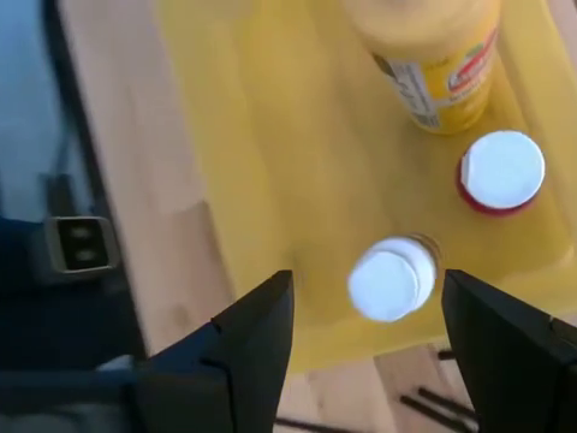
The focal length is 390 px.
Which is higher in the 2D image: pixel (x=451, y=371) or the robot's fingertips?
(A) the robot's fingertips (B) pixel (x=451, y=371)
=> A
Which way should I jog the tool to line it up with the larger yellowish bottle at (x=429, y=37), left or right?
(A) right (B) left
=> A
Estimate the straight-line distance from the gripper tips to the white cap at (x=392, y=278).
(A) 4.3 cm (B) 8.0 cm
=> A
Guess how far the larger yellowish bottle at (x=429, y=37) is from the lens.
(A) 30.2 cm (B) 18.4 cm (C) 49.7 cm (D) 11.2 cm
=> D
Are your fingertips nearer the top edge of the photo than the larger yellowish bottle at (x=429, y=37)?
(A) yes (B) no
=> B
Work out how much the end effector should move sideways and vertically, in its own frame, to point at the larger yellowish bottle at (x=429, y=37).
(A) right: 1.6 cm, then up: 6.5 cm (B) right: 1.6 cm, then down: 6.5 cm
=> A
